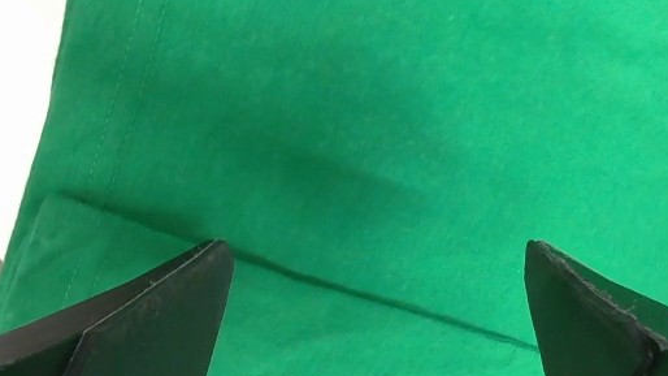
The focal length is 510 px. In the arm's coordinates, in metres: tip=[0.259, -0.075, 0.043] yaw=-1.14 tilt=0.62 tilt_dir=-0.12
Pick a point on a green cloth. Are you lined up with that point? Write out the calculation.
Green cloth: pixel (371, 69)
Spot straight below the gripper: (343, 206)
Offset right in the image ≈ 0.010 m
Offset up in the image ≈ 0.048 m
Image right, in the arm's axes = (cos(yaw), sin(yaw)) = (cos(-1.14), sin(-1.14)) = (0.418, -0.909)
Image up, in the arm's axes = (-sin(yaw), cos(yaw)) = (0.909, 0.418)
Move = offset right × image right + offset up × image up = 0.010 × (0.418, -0.909) + 0.048 × (0.909, 0.418) = (0.048, 0.011) m
Goal = tip + move = (0.259, -0.075) + (0.048, 0.011) = (0.307, -0.064) m
Distance to move = √(0.048² + 0.011²) = 0.049 m
Lined up (within 0.02 m)? 0.049 ≥ 0.02, so no
